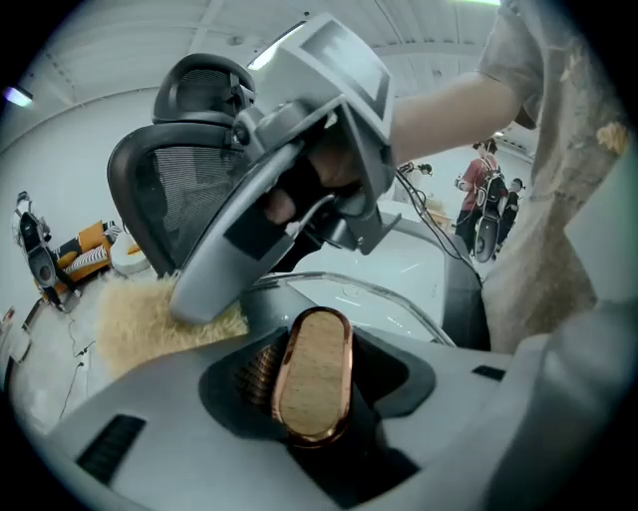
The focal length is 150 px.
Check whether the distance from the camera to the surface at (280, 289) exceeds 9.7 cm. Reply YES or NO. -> YES
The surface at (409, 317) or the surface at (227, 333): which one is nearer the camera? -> the surface at (227, 333)
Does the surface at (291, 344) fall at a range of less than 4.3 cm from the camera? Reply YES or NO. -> NO
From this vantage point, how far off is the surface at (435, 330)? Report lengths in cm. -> 14.3 cm
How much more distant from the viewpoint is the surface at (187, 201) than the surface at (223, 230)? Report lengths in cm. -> 18.0 cm
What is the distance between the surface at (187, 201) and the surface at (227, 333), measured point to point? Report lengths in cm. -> 30.9 cm
